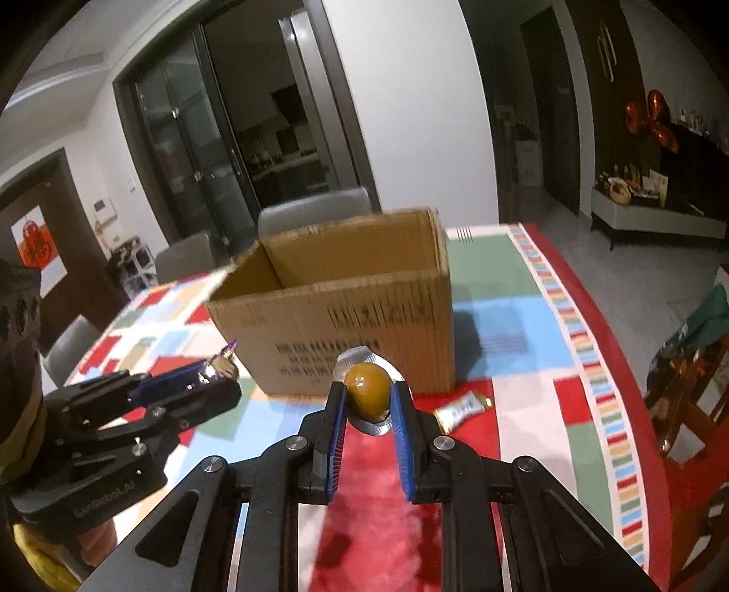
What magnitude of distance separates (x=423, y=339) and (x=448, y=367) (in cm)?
4.6

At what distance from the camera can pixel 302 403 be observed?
0.32 m

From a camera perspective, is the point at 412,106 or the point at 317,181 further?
the point at 317,181

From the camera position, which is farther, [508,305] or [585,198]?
[585,198]

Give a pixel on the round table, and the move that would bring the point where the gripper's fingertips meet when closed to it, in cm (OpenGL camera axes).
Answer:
(524, 319), offset (20.6, 2.9, -20.5)

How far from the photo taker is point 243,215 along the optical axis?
5.291 ft

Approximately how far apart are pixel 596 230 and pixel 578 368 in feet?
7.79

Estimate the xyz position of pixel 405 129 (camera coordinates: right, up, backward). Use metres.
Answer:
(0.165, 0.835, -1.066)

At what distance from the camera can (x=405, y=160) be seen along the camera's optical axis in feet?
3.83

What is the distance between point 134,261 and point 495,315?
2.36 meters

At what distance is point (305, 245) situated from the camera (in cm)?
34.9

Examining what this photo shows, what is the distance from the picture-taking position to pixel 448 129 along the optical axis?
1.03 metres

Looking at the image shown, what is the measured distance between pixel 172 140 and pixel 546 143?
11.500 ft

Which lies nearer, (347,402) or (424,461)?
(424,461)

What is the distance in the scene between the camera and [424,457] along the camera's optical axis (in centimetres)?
7.6

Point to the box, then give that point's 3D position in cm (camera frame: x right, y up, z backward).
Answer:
[346, 314], at (-1.7, -0.1, -22.2)

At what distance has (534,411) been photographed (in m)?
0.24

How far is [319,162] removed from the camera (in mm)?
3007

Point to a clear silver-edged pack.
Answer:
(367, 392)

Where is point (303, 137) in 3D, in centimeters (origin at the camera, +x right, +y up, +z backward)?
(-88.0, 236.5, -317.0)
